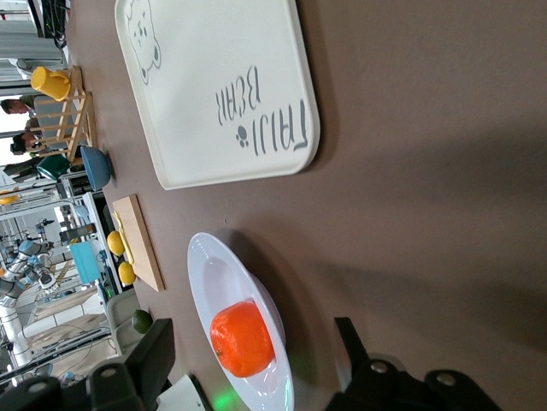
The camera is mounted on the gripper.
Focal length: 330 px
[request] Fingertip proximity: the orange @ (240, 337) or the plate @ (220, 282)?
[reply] orange
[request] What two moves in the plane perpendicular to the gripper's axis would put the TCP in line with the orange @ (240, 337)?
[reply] left 2.2 cm, then down 8.5 cm
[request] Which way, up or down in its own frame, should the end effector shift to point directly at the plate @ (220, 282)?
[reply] down
